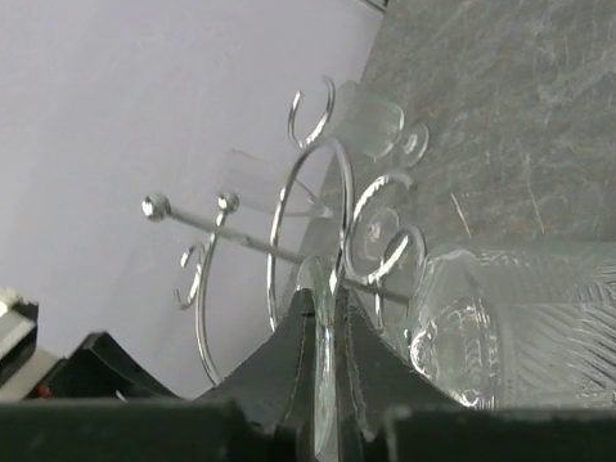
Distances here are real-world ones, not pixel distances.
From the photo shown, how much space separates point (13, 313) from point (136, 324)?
1.624 feet

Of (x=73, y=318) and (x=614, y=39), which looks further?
(x=73, y=318)

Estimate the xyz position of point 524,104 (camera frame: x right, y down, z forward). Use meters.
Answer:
(0.209, -0.121, 0.526)

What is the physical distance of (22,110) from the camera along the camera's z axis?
79.5cm

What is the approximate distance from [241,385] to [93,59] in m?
0.84

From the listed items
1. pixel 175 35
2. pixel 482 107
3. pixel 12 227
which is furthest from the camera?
pixel 175 35

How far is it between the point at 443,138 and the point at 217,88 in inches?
16.34

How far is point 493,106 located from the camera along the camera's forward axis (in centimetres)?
56.9

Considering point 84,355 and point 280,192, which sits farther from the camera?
point 280,192

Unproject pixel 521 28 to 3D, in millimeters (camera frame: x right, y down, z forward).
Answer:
(223, -211, 569)

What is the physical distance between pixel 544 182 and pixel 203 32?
0.61 meters

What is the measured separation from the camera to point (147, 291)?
0.88 metres

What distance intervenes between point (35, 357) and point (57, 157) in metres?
0.47

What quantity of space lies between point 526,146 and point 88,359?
417mm

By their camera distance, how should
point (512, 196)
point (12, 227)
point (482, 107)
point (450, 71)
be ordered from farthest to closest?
point (12, 227) → point (450, 71) → point (482, 107) → point (512, 196)

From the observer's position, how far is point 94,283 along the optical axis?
2.789 ft

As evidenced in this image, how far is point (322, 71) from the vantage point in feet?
3.15

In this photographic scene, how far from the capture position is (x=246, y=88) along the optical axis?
35.92 inches

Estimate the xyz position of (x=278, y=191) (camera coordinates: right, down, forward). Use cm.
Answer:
(-3.2, -4.4, 62.1)

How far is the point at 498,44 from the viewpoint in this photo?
596 millimetres

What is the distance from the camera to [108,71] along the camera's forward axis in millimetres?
832

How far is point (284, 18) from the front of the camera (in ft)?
3.04

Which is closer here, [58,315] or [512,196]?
[512,196]
